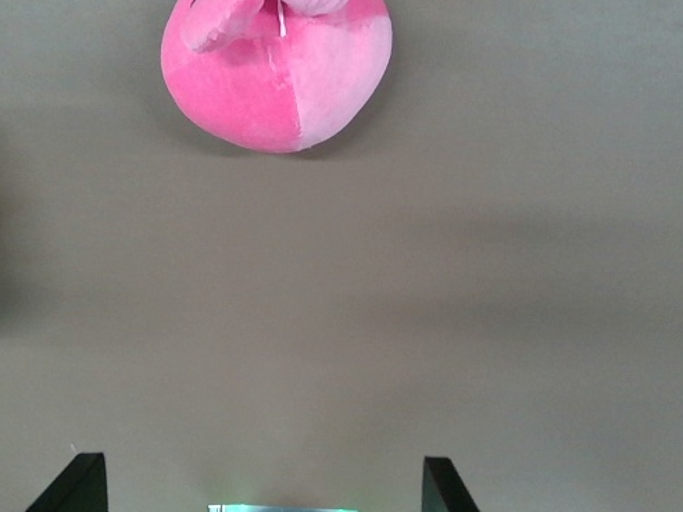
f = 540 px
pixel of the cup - cup not found
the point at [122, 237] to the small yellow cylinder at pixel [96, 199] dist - no small yellow cylinder in view
the toy at pixel [275, 57] / the point at [11, 207] distance - 34.5 centimetres
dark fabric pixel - not in the image
